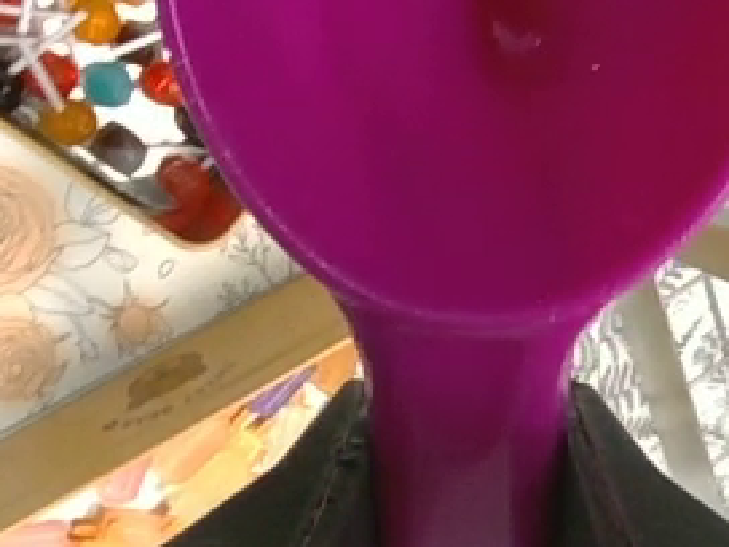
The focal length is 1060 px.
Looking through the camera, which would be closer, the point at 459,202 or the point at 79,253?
the point at 459,202

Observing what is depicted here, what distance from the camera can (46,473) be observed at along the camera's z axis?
31.0 cm

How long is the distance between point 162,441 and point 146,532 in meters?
0.069

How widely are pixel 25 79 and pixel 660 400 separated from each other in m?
0.223

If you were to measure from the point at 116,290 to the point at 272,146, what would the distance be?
0.831 ft

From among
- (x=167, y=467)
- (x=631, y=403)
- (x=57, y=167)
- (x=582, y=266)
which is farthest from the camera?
(x=631, y=403)

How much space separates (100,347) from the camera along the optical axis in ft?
1.133

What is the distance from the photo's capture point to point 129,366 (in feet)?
1.142

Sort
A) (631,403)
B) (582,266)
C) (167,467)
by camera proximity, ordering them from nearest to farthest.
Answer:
(582,266)
(167,467)
(631,403)

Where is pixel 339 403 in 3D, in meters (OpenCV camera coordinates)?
(-0.003, 0.016, 0.132)

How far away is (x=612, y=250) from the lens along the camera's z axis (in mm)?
95

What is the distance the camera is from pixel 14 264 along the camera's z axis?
0.329 meters

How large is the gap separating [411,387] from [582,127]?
0.032m

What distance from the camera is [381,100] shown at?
9.7 centimetres

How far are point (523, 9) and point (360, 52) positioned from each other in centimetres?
1.5

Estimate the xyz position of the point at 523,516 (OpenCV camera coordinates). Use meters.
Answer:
(0.018, 0.028, 0.119)

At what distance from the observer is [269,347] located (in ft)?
1.059

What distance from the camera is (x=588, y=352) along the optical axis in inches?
16.18

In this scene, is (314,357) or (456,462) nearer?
(456,462)

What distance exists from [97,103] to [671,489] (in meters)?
0.249

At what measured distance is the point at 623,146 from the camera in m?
0.094

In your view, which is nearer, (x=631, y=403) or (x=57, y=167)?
(x=57, y=167)

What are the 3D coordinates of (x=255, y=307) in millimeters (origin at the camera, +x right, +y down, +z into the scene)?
(-35, 11, 350)
